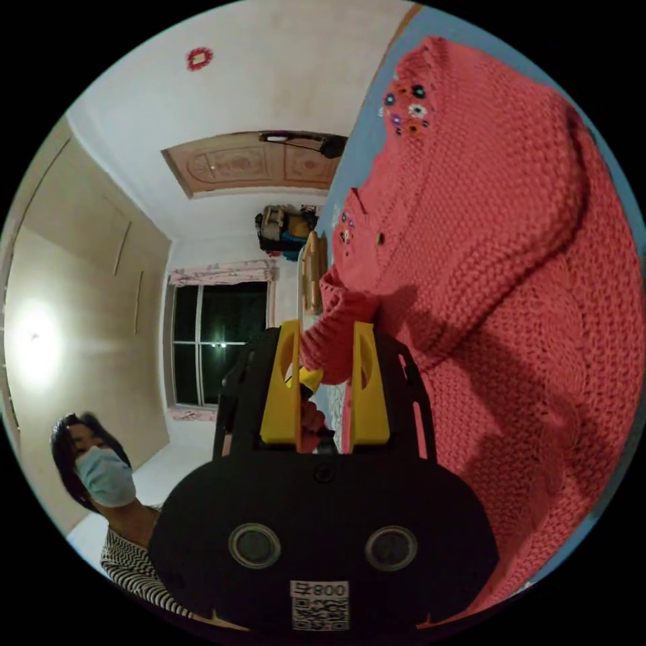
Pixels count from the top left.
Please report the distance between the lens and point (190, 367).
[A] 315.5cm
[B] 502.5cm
B
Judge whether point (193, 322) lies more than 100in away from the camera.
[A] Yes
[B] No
A
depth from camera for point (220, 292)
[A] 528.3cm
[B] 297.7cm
A
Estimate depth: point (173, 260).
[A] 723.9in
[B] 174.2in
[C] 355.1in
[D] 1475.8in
B
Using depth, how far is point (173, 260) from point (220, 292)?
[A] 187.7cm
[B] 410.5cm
A
